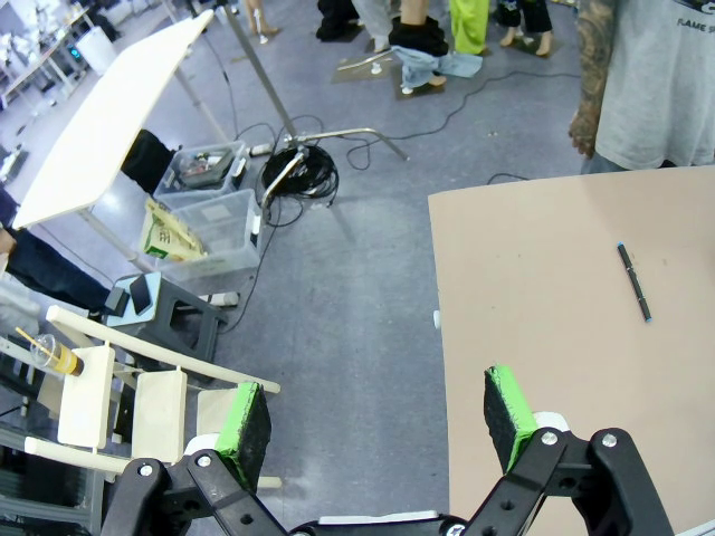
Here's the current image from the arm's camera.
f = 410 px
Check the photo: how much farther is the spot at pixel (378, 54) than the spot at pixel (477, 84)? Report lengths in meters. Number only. 0.36
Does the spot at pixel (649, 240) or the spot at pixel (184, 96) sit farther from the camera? spot at pixel (184, 96)
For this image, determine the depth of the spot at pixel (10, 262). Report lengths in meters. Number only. 1.28
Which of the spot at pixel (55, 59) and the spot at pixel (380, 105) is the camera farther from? spot at pixel (55, 59)
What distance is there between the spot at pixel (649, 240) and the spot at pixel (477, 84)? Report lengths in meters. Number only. 1.83
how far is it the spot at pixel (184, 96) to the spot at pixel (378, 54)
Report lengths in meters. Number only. 1.67
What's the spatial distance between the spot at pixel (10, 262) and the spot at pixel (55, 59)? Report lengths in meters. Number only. 5.26
